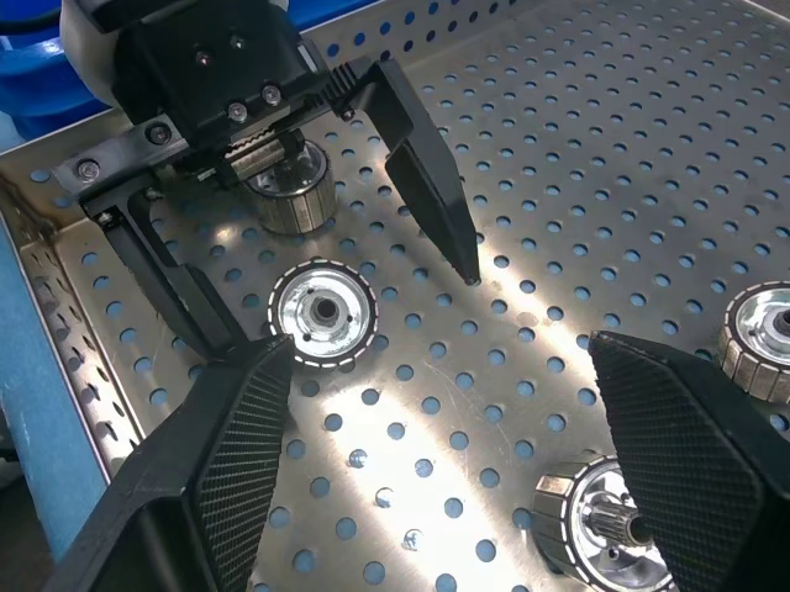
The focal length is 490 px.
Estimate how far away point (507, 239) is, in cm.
21.5
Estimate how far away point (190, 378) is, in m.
0.182
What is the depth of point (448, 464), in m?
0.168
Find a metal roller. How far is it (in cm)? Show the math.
Location: (294, 200)
Opposite edges: (261, 219), (330, 172)
Apparent span = √((330 - 261)² + (219 - 172)²) = 83 px
Actual span ≈ 3.6 cm
Distance from the camera = focal length × actual span / apparent span = 490 × 3.6 / 83 = 21.3 cm
